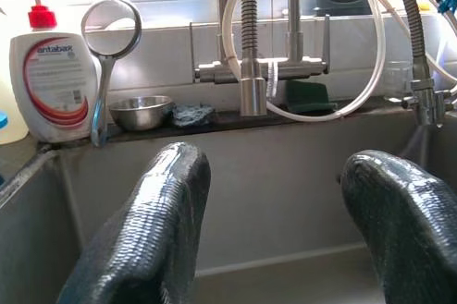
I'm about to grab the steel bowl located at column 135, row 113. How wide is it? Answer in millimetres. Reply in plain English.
The real width of the steel bowl located at column 135, row 113 is roughly 73 millimetres.

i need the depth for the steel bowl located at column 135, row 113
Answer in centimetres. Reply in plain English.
The camera is separated from the steel bowl located at column 135, row 113 by 46.1 centimetres.

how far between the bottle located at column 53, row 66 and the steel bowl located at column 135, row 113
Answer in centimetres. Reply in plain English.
Between the bottle located at column 53, row 66 and the steel bowl located at column 135, row 113, the distance is 10.5 centimetres.

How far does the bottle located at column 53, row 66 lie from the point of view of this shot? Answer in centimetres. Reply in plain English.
Seen from the camera, the bottle located at column 53, row 66 lies at a depth of 42.9 centimetres.

